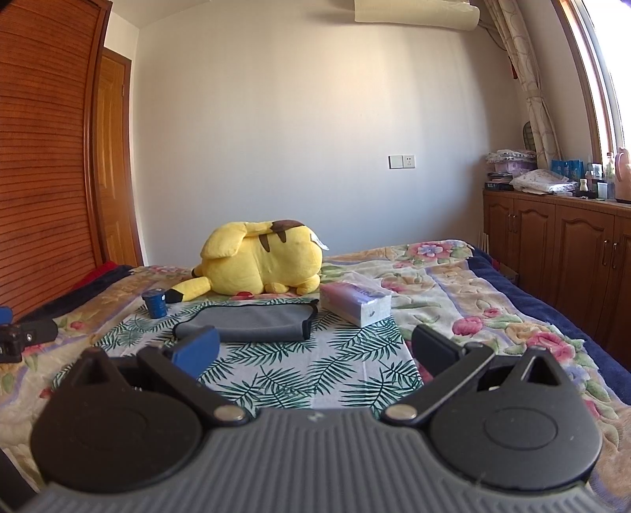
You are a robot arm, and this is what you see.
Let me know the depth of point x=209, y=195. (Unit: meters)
1.848 m.
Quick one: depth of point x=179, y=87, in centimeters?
166.5 cm.
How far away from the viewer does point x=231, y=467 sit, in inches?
1.6 in.
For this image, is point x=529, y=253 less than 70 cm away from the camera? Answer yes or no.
No.
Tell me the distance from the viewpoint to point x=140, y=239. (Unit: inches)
75.8 in.
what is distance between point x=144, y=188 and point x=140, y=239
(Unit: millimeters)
383 mm.
